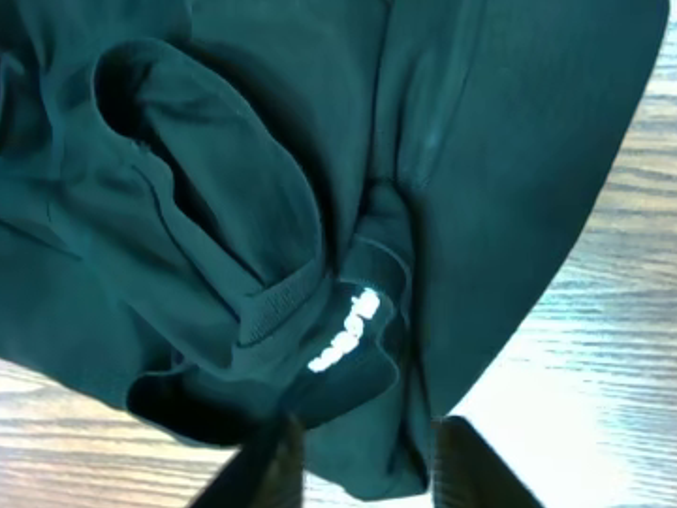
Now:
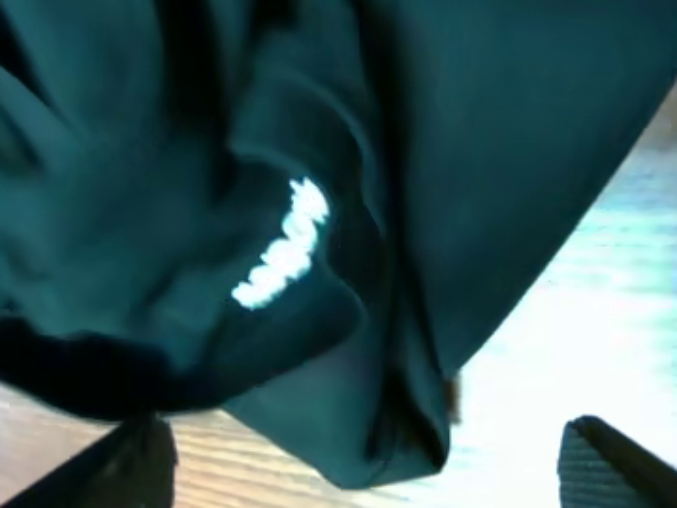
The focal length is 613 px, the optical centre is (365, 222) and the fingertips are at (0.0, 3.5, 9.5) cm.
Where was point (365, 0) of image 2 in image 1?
[410, 203]
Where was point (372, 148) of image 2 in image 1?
[411, 279]
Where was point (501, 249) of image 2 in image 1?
[475, 340]
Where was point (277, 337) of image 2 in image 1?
[333, 392]
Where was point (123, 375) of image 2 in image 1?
[221, 415]
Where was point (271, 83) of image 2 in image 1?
[362, 246]
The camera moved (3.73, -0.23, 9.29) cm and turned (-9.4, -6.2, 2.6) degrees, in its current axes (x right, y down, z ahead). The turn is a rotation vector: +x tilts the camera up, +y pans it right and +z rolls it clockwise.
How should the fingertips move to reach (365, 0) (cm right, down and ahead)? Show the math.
Same point in image 1: (410, 203)
Lens distortion: small
With the camera's turn undone = (410, 203) rotated by (9.4, 6.2, -2.6) degrees = (476, 96)
Parallax in x = 476 - 365 = 111 px
Pixels from centre = 476 - 365 = 111 px
Depth = (focal length * move right - pixels from centre * move ahead) / parallax = (613 * 3.73 - 111 * 9.29) / 111 = (2286.49 - 1031.19) / 111 = 1255.3 / 111 = 11.3 cm
Right of the camera = (x - centre x) * depth / focal length = (365 - 365) * 11.3 / 613 = 0.0 cm
Down from the camera = (y - centre y) * depth / focal length = (0 - 222) * 11.3 / 613 = -4.1 cm
Offset = (right, down, depth) - fingertips = (0.0, -4.1, 11.3) - (0.0, 3.5, 9.5) = (0.0, -7.6, 1.8) cm
Between the fingers? no
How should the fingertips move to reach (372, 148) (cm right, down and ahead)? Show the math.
Same point in image 1: (411, 279)
Lens distortion: small
With the camera's turn undone = (411, 279) rotated by (9.4, 6.2, -2.6) degrees = (479, 175)
Parallax in x = 479 - 372 = 107 px
Pixels from centre = 479 - 365 = 114 px
Depth = (focal length * move right - pixels from centre * move ahead) / parallax = (613 * 3.73 - 114 * 9.29) / 107 = (2286.49 - 1059.06) / 107 = 1227.43 / 107 = 11.5 cm
Right of the camera = (x - centre x) * depth / focal length = (372 - 365) * 11.5 / 613 = 0.1 cm
Down from the camera = (y - centre y) * depth / focal length = (148 - 222) * 11.5 / 613 = -1.4 cm
Offset = (right, down, depth) - fingertips = (0.1, -1.4, 11.5) - (0.0, 3.5, 9.5) = (0.1, -4.9, 2.0) cm
Between the fingers? no
